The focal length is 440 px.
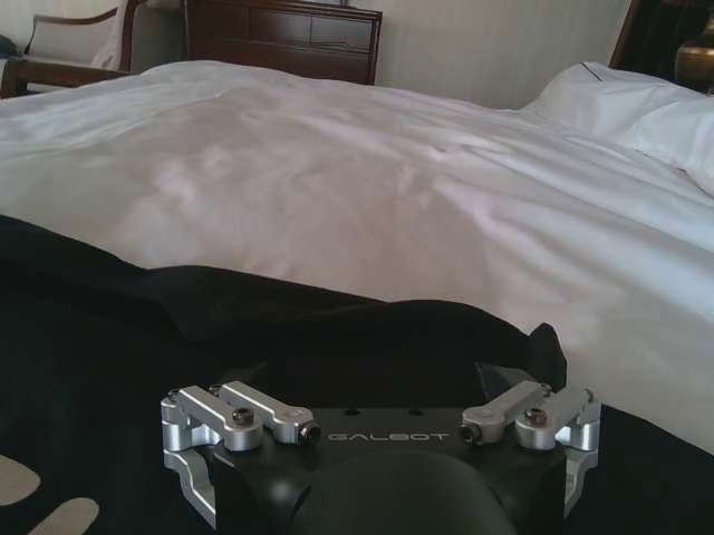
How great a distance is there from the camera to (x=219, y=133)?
560 mm

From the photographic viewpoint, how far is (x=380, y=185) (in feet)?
1.406

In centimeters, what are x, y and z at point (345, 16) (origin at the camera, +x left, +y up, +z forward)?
(4.2, 145.0, 246.4)

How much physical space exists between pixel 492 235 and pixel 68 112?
23.34 inches

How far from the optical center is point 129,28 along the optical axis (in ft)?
7.576

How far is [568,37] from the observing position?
2.845 m

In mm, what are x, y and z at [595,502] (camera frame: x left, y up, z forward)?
(-92, -88, 164)

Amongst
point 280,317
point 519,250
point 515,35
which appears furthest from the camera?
point 515,35

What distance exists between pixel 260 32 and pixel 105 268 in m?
2.693

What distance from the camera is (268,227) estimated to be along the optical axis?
1.065 ft

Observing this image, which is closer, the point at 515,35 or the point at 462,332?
the point at 462,332

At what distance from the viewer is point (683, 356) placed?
244mm

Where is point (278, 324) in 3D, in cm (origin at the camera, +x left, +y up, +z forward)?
(3.8, -2.7, 22.1)

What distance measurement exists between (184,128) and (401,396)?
0.470 m

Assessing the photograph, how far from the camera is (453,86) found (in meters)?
3.028

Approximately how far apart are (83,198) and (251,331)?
20.6 centimetres

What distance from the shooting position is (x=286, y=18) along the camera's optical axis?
2483mm

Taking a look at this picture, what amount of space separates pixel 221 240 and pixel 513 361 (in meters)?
0.203

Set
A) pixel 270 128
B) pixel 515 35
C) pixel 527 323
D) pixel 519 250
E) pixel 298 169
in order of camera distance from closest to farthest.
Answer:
pixel 527 323 < pixel 519 250 < pixel 298 169 < pixel 270 128 < pixel 515 35

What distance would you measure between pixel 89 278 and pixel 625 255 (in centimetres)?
36.7

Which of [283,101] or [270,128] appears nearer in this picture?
[270,128]

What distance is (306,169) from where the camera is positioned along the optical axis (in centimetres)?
44.8
